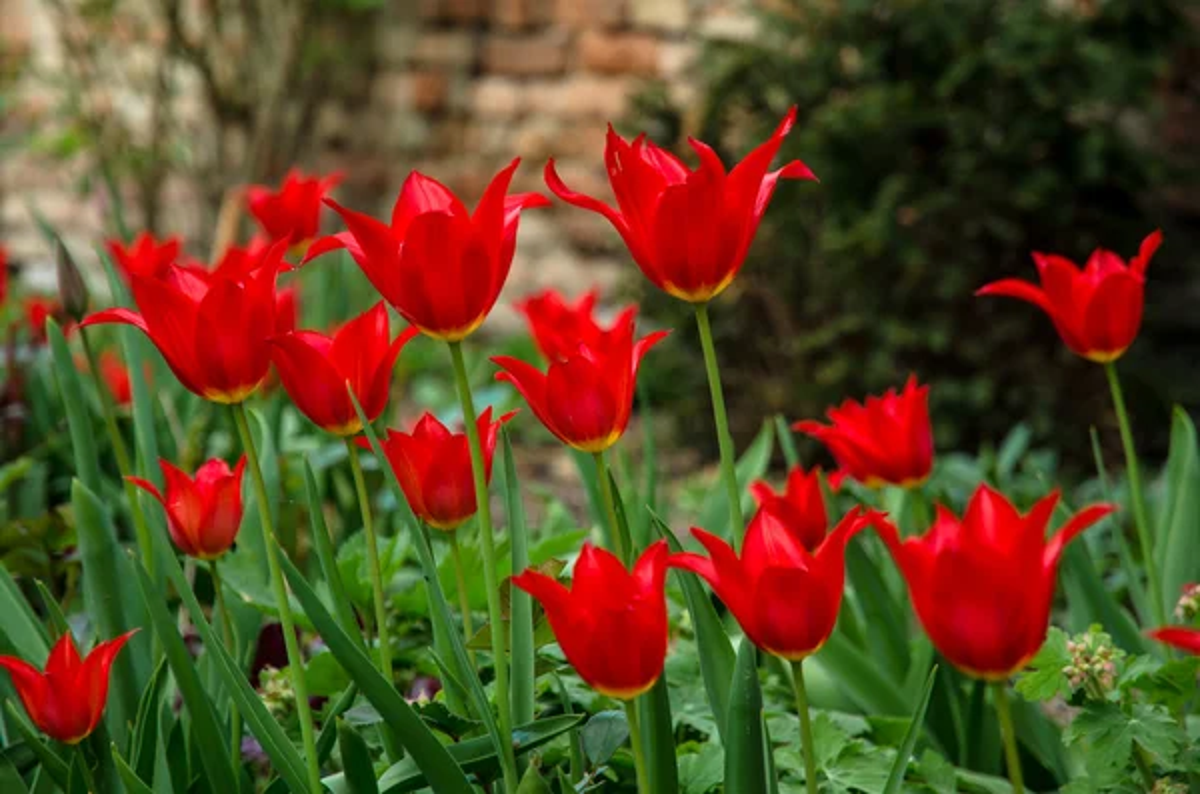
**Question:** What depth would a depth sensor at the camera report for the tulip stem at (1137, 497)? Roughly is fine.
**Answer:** Approximately 49 in.

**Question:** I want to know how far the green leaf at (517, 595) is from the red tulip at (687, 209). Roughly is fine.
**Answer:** Approximately 7 in.

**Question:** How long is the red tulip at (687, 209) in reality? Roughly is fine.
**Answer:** Approximately 4 in.

